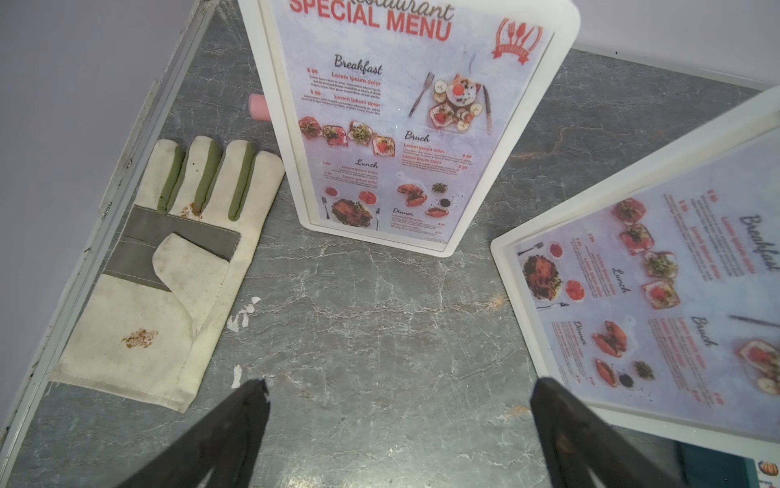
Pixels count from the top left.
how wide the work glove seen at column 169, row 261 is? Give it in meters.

My estimate is 0.136 meters.

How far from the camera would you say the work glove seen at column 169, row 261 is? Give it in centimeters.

Maybe 28.1 centimeters.

